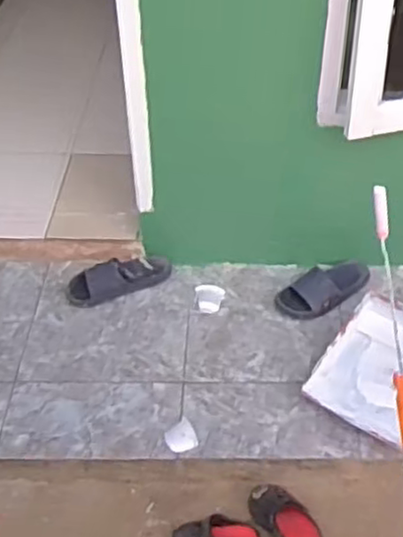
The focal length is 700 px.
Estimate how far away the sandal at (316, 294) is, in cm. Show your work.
Endpoints: (282, 314), (360, 263)
Real size: about 24.3 cm
Apparent size = sqrt((360 - 282)^2 + (314 - 263)^2) = 93 px
Depth = focal length * real size / apparent size = 700 * 24.3 / 93 = 182.9 cm
